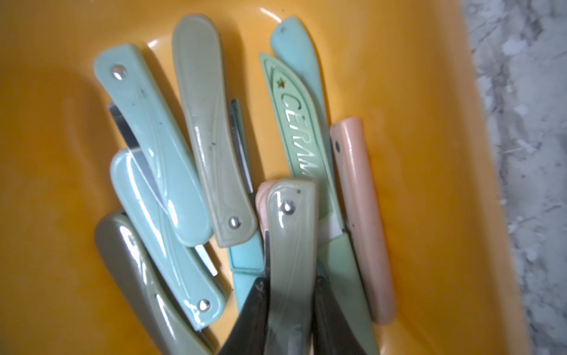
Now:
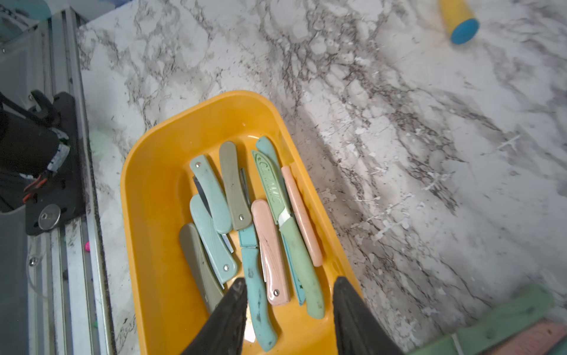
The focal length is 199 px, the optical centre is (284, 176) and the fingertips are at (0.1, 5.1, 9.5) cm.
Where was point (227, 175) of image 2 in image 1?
[200, 118]
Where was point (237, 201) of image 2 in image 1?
[225, 186]
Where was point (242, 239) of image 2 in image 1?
[235, 258]
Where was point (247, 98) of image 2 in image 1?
out of view
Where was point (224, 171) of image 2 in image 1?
[191, 105]
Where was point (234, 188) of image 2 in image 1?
[217, 153]
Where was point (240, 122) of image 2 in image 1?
out of view
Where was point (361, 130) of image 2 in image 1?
[516, 47]
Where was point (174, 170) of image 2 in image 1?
[60, 81]
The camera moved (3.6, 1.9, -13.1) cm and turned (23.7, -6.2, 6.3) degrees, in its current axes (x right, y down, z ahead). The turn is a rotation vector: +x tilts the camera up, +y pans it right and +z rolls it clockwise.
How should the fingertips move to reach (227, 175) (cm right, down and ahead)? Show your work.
In image 1: (200, 118)
Lens distortion: small
Corrected for the turn = (200, 118) rotated by (-23.7, 6.2, -6.3) degrees = (225, 210)
Disparity in y = 210 − 175 = 35 px
Pixels from centre = 210 − 176 = 34 px
Depth = (focal length × move down − pixels from centre × move ahead) ÷ disparity = (199 × 1.9 − 34 × (-13.1)) ÷ 35 = (378.1 − (-445.4)) ÷ 35 = 823.5 ÷ 35 = 23.5 cm
Right of the camera = (x − centre x) × depth ÷ focal length = (227 − 284) × 23.5 ÷ 199 = -6.7 cm
Down from the camera = (y − centre y) × depth ÷ focal length = (175 − 176) × 23.5 ÷ 199 = -0.1 cm
Offset = (right, down, depth) − fingertips = (-6.7, -0.1, 23.5) − (0.1, 5.1, 9.5) = (-6.8, -5.2, 14.0) cm
Between the fingers? no
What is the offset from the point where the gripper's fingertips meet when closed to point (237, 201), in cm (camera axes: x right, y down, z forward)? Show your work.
In image 1: (225, 186)
Lens distortion: small
Corrected for the turn = (225, 186) rotated by (-23.7, 6.2, -6.3) degrees = (249, 280)
Disparity in y = 280 − 201 = 79 px
Pixels from centre = 280 − 176 = 104 px
Depth = (focal length × move down − pixels from centre × move ahead) ÷ disparity = (199 × 1.9 − 104 × (-13.1)) ÷ 79 = (378.1 − (-1362.4)) ÷ 79 = 1740.5 ÷ 79 = 22.0 cm
Right of the camera ≈ -5.2 cm
Down from the camera ≈ 2.6 cm
Offset = (right, down, depth) − fingertips = (-5.2, 2.6, 22.0) − (0.1, 5.1, 9.5) = (-5.3, -2.5, 12.5) cm
Between the fingers? no
